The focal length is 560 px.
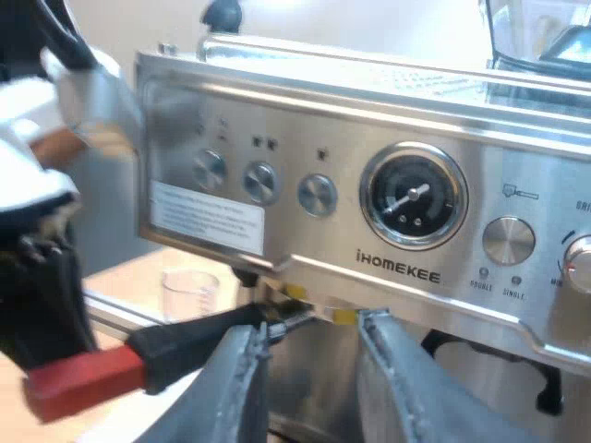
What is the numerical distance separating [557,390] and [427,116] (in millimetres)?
170

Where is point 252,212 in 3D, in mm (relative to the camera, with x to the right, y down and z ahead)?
(-25, -10, 278)

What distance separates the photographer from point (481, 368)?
35.8cm

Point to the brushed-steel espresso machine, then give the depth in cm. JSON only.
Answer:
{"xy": [323, 138], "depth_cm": 25.1}

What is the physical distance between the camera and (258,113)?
0.859 ft

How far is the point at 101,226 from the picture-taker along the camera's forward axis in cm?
139.1

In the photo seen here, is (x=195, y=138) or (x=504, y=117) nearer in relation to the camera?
(x=504, y=117)

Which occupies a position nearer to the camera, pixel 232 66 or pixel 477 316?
pixel 477 316

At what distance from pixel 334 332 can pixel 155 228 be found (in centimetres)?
16.2

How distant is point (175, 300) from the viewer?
51.7cm

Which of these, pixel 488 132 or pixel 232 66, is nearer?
pixel 488 132

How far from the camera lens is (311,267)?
27.0 centimetres

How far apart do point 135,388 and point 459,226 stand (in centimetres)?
16.2

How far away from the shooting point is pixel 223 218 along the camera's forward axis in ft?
0.94

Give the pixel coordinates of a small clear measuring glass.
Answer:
(189, 291)

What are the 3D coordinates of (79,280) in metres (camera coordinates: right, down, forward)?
(-0.104, 0.022, 0.264)

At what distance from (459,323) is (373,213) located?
6.0cm

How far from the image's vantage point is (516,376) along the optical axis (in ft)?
1.12

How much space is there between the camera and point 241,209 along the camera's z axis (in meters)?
0.28
